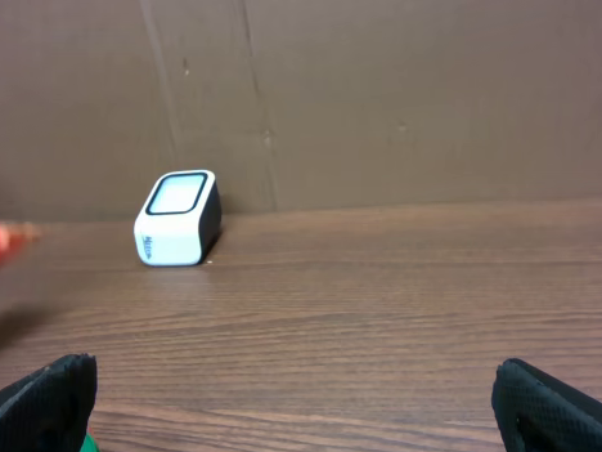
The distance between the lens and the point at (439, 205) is 23.8 in.
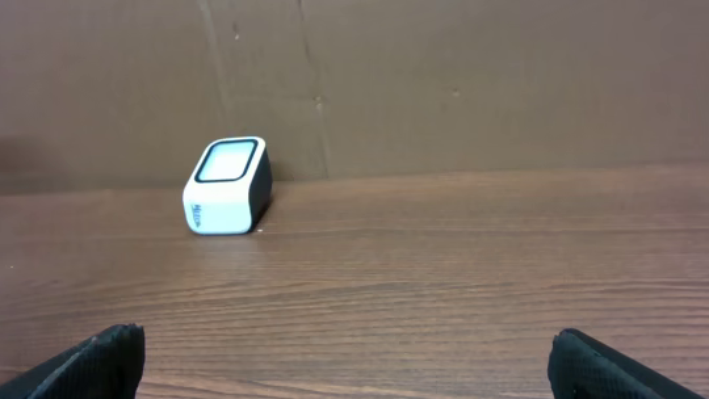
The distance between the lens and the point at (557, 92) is 21.5 in.
